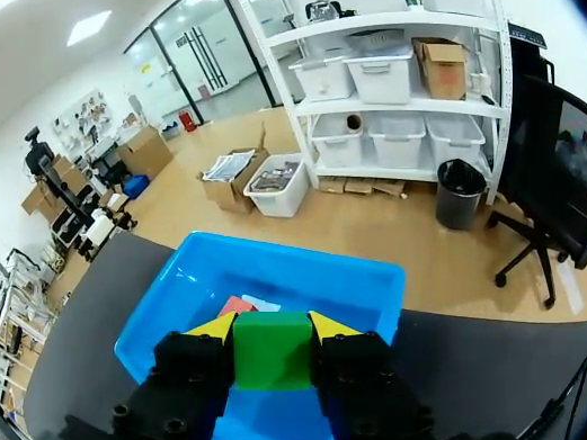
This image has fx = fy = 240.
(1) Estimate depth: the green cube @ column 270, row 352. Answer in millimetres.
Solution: 89 mm
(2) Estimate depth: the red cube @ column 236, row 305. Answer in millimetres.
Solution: 213 mm
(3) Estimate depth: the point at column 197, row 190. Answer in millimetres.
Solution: 1998 mm
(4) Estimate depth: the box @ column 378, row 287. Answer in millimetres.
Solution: 170 mm
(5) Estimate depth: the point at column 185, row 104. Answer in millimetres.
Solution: 3500 mm
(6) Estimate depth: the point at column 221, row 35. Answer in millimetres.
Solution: 2461 mm
